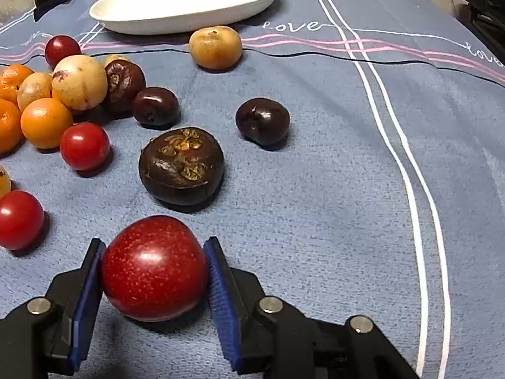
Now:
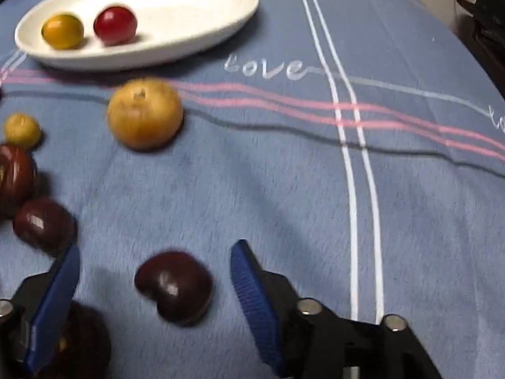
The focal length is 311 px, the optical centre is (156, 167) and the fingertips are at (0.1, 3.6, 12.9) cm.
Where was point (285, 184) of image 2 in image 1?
[319, 79]
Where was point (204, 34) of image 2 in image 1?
[246, 4]
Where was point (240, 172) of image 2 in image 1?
[288, 72]
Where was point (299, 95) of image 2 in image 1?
[318, 38]
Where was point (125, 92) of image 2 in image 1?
[201, 32]
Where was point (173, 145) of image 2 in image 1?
[238, 66]
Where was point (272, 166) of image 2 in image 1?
[308, 71]
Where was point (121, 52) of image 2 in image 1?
[189, 14]
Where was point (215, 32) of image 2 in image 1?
[254, 2]
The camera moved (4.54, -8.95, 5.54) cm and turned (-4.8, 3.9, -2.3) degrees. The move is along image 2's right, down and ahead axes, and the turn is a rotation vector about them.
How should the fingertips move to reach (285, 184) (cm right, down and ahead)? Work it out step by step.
Same point in image 1: (319, 79)
Lens distortion: too large to triangulate
Estimated depth ≈ 15.3 cm
Right of the camera ≈ 6.8 cm
Down from the camera ≈ 0.9 cm
From the fingertips = (right, down, depth) - fingertips = (6.8, 0.9, 15.3) - (0.1, 3.6, 12.9) = (6.7, -2.7, 2.4) cm
Between the fingers? no
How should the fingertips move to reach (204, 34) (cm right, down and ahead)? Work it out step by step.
Same point in image 1: (246, 4)
Lens distortion: too large to triangulate
Estimated depth ≈ 21.0 cm
Right of the camera ≈ 3.5 cm
Down from the camera ≈ -9.7 cm
From the fingertips = (right, down, depth) - fingertips = (3.5, -9.7, 21.0) - (0.1, 3.6, 12.9) = (3.4, -13.3, 8.1) cm
Between the fingers? no
